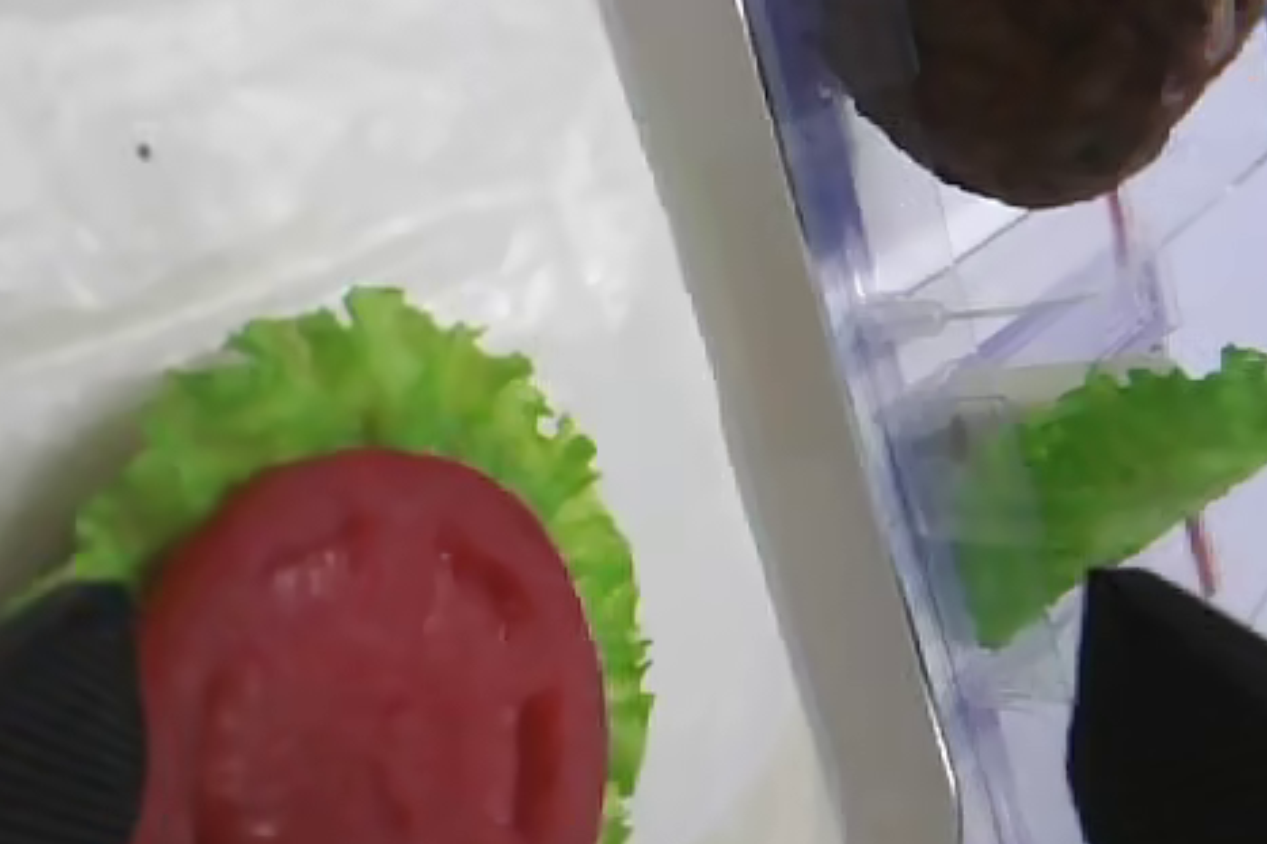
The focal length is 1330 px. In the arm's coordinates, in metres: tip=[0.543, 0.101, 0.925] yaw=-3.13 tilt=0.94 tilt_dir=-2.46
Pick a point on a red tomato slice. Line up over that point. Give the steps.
Red tomato slice: at (364, 750)
Going straight down, the gripper lands at: (219, 647)
Offset right in the picture ~ 0.023 m
Offset up in the picture ~ -0.015 m
Picture right, in the arm's axes = (cos(yaw), sin(yaw)) = (cos(-3.13), sin(-3.13)) = (-1.000, -0.012)
Picture up, in the arm's axes = (-sin(yaw), cos(yaw)) = (0.012, -1.000)
Move = offset right * picture right + offset up * picture up = 0.023 * (-1.000, -0.012) + (-0.015) * (0.012, -1.000) = (-0.023, 0.015) m
Goal = tip + move = (0.543, 0.101) + (-0.023, 0.015) = (0.520, 0.116) m
Distance to move = sqrt((-0.023)**2 + 0.015**2) = 0.027 m
Already lined up (within 0.02 m)? 0.027 >= 0.02, so no
